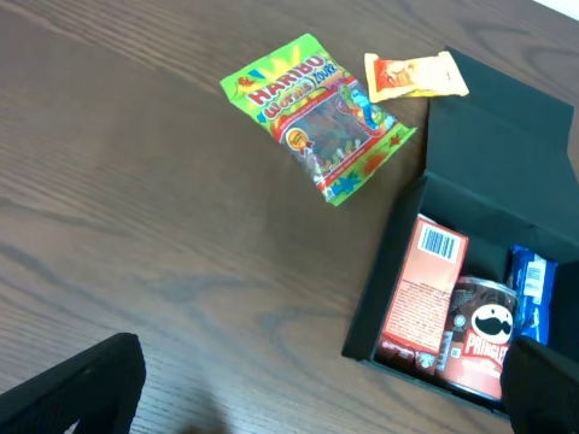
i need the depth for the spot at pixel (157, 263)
about 39.4 centimeters

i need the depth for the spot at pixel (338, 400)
about 37.6 centimeters

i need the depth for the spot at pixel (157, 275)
about 39.1 centimeters

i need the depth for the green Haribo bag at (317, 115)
about 42.9 centimeters

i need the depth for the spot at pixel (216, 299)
about 39.0 centimeters

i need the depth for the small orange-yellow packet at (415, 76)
about 45.7 centimeters

